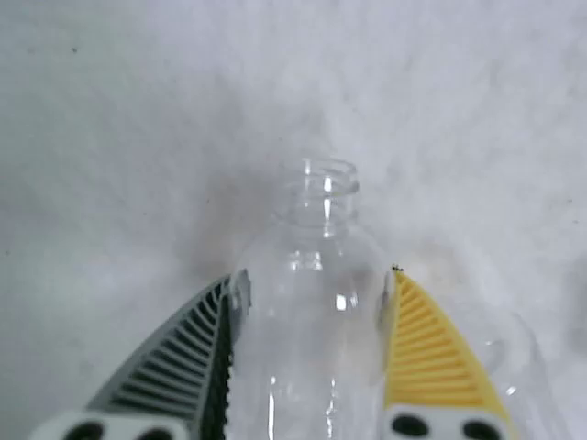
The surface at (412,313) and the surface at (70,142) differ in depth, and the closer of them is the surface at (412,313).
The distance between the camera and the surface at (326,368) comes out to 136 millimeters.
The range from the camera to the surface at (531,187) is 128 millimeters.
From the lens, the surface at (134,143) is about 125 millimeters away.
